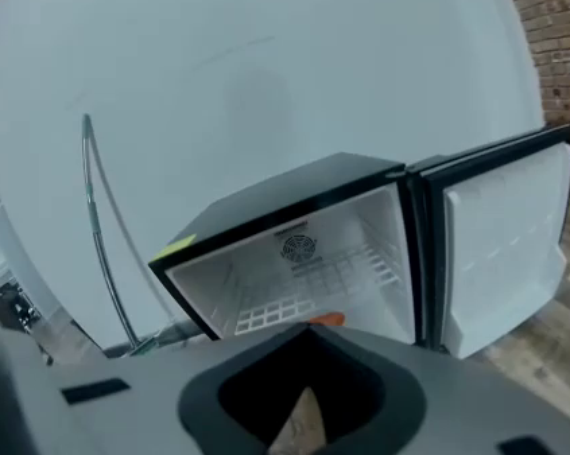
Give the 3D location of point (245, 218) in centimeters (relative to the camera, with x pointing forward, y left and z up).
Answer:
(28.3, 5.4, 1.2)

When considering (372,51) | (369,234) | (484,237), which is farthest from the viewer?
(372,51)

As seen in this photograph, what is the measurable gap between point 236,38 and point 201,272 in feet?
2.147

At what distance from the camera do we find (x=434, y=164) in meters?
0.204

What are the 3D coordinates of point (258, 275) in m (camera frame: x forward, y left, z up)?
(0.548, 0.074, -0.129)

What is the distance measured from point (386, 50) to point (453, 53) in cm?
36.2

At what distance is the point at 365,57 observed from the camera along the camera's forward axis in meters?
0.517

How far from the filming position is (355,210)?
48.2 centimetres

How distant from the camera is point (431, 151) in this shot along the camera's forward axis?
25.42 inches

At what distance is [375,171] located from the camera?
248 mm

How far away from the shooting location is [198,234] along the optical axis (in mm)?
316

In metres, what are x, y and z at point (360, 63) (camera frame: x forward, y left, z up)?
(0.525, -0.233, 0.539)

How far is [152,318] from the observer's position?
2.561ft

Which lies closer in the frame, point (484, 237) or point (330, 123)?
point (484, 237)

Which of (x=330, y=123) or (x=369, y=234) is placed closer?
(x=369, y=234)

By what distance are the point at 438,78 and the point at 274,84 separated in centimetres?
64.3

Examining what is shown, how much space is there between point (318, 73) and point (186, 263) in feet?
2.067

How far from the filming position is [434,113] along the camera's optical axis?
59.6 centimetres

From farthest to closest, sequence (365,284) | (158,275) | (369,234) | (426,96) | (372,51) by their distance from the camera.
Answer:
(426,96), (372,51), (369,234), (365,284), (158,275)

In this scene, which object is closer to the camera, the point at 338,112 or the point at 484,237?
the point at 484,237

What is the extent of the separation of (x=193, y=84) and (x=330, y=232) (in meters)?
0.587

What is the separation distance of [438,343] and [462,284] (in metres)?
0.176

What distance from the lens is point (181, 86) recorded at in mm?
510
